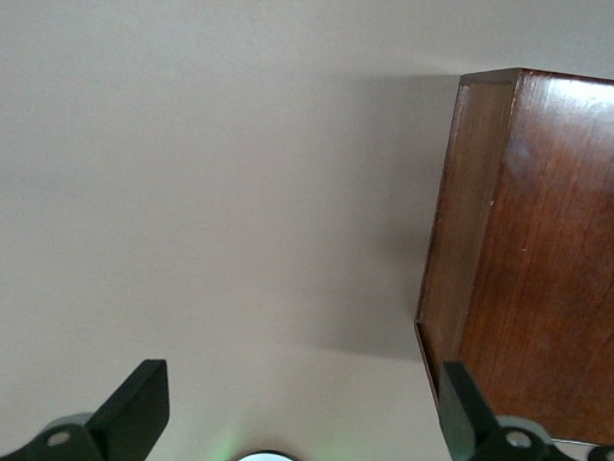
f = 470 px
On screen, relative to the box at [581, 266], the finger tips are lower.
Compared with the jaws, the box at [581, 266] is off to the right.
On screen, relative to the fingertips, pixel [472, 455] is lower.
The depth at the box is 41.1 cm.
